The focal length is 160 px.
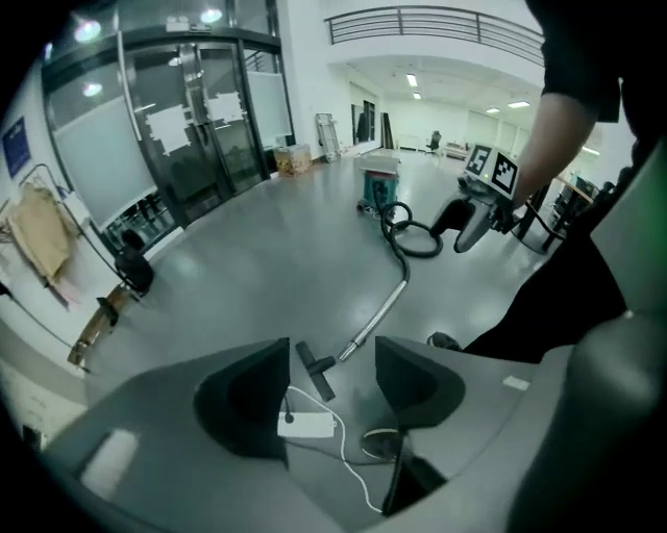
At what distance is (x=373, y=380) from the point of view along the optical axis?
1.786 ft

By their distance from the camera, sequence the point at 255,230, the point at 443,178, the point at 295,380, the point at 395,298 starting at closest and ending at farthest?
the point at 295,380 < the point at 395,298 < the point at 255,230 < the point at 443,178

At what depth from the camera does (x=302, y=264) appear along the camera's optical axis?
1016 millimetres

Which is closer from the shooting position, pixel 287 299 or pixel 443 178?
pixel 287 299

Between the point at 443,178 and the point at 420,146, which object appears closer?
the point at 443,178

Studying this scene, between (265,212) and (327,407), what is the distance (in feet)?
5.686

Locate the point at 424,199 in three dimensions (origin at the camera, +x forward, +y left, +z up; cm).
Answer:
(174.4, -110.8, 78.9)

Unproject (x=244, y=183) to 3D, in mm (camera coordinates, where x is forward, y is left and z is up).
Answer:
(2172, 1486, 1269)

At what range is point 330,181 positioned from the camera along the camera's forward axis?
2201mm

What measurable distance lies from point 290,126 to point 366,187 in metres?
2.589

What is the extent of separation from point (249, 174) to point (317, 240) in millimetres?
2078

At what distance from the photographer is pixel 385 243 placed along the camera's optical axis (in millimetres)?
1133

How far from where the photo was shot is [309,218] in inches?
56.56

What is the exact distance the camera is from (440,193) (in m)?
1.937

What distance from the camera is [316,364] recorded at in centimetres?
56.9

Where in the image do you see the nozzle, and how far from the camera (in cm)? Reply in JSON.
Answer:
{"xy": [315, 371], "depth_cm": 55.4}

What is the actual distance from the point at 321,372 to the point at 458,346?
0.608 meters

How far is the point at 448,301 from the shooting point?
2.488 ft
